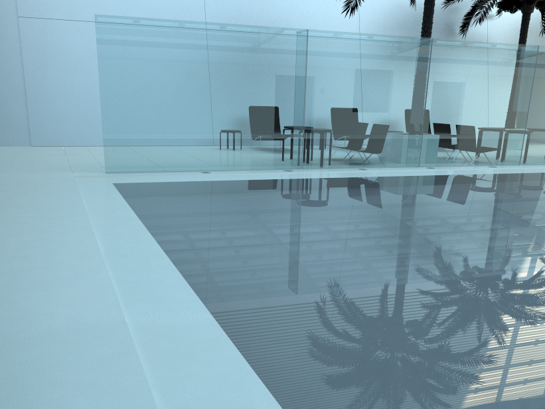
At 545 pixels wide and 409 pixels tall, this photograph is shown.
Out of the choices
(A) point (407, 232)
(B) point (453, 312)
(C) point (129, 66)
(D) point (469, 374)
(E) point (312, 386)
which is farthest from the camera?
(C) point (129, 66)

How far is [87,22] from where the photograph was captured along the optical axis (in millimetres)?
16593

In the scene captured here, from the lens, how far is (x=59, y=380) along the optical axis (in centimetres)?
285

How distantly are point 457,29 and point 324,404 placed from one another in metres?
20.2

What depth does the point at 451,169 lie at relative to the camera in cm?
1307

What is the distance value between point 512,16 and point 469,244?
59.3ft

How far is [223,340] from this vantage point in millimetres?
3500

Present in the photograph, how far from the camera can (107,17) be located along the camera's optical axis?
1049cm

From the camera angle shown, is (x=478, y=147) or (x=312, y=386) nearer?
(x=312, y=386)

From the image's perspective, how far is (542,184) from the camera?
36.6 feet

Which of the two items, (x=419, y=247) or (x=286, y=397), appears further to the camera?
(x=419, y=247)

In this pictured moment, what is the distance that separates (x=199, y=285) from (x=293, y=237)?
1956 mm

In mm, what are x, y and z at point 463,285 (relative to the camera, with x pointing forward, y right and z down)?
(4762, 1583, 667)

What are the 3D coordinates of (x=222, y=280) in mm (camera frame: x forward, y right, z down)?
(4726, -410, 624)

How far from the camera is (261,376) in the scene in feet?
9.94

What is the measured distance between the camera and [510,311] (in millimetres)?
4163

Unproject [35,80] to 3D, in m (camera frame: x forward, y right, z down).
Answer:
(16.04, -6.27, -3.21)

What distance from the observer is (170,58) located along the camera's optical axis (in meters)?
11.0

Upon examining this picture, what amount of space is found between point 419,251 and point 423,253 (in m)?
0.08

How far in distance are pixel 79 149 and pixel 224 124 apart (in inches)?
226

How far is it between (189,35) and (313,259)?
6.84 meters

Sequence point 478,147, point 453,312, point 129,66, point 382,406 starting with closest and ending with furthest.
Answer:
1. point 382,406
2. point 453,312
3. point 129,66
4. point 478,147

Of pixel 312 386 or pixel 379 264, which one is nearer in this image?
pixel 312 386
